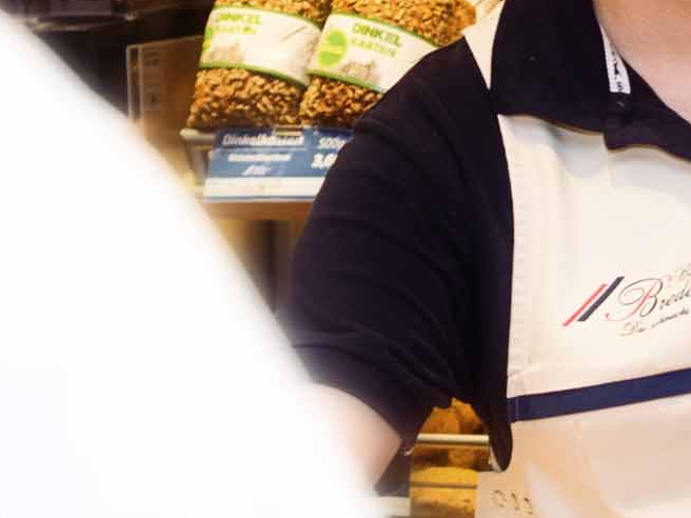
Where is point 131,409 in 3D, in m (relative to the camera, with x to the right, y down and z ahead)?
(-0.04, 0.03, 0.43)

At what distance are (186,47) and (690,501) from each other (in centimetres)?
165

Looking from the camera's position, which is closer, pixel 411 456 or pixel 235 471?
pixel 235 471

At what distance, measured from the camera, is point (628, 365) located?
185cm

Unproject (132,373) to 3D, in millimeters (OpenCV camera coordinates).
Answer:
(-39, 21, 435)

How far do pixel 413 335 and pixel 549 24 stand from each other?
291mm

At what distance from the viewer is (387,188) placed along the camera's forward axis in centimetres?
188

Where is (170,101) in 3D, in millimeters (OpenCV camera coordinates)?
(-245, -223, 3315)

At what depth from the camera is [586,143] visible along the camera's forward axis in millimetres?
1905

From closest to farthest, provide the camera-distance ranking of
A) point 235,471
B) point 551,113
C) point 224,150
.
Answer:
point 235,471 → point 551,113 → point 224,150

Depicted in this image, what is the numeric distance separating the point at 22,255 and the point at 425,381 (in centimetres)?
142

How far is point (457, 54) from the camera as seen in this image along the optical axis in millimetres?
1953

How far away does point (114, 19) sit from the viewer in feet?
10.7

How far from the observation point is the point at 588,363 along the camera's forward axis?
1.86 meters

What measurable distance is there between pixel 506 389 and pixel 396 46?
3.63ft

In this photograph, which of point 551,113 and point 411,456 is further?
point 411,456

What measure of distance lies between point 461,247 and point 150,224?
57.8 inches

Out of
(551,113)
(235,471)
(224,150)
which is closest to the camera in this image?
(235,471)

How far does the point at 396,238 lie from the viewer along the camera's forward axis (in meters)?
1.87

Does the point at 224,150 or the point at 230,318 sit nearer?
the point at 230,318

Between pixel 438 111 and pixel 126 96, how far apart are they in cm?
139

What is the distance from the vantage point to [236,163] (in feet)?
10.1

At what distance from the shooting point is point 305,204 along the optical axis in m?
3.02
